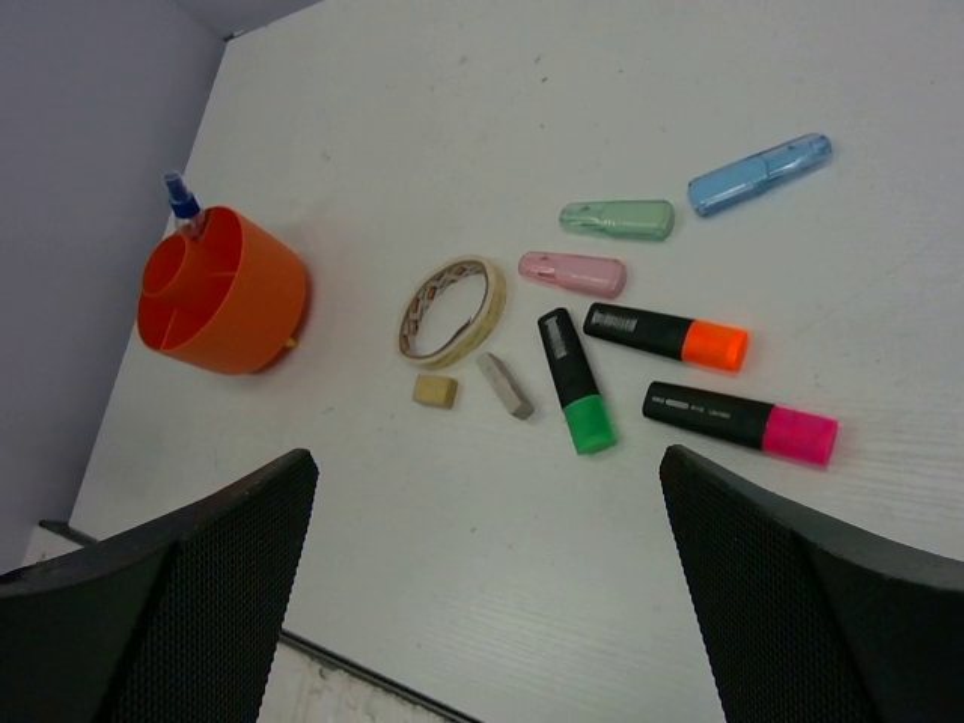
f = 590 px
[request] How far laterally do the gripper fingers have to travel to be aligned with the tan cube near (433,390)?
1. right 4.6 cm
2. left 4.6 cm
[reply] 2.
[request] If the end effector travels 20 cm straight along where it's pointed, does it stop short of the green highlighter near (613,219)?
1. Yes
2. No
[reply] 1.
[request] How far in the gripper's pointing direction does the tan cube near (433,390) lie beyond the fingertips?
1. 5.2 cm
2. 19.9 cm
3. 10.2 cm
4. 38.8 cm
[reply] 2.
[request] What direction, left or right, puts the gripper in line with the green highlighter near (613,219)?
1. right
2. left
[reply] 1.
